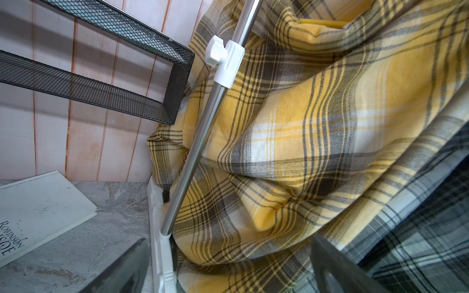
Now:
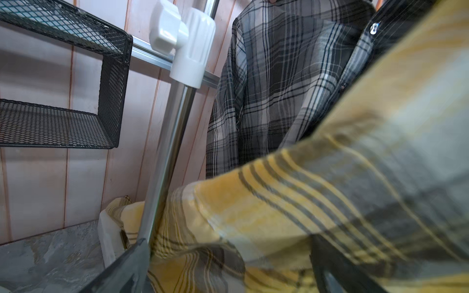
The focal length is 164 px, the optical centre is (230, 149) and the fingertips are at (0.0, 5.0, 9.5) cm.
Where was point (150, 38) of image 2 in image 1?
[206, 57]
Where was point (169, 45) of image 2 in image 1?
[215, 61]
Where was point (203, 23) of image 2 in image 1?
[236, 49]
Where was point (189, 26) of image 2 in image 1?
[228, 51]
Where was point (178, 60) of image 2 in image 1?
[219, 70]
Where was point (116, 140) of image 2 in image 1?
[174, 119]
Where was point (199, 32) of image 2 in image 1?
[233, 55]
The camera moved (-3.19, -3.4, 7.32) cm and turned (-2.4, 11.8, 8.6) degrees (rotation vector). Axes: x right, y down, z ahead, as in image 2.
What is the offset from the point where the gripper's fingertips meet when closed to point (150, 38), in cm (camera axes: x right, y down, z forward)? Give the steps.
In image 1: (206, 57)
Lens distortion: small, but non-square pixels can throw off triangulation
Depth ≈ 11.8 cm
Right of the camera ≈ -5.7 cm
Down from the camera ≈ -7.5 cm
Offset = (right, down, depth) - fingertips = (-5.7, -7.5, 11.8) - (0.0, 5.0, 9.5) = (-5.7, -12.5, 2.3) cm
Between the fingers? no
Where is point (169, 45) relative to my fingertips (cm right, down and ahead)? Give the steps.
In image 1: (215, 61)
Lens distortion: small
Without the rotation = (215, 61) rotated by (2.4, -11.8, -8.6) degrees = (164, 53)
Parallax in y = 53 - 45 = 8 px, too small to triangulate
Depth ≈ 11.8 cm
Right of the camera ≈ -4.4 cm
Down from the camera ≈ -7.1 cm
Offset = (right, down, depth) - fingertips = (-4.4, -7.1, 11.8) - (0.0, 5.0, 9.5) = (-4.4, -12.1, 2.3) cm
Between the fingers? no
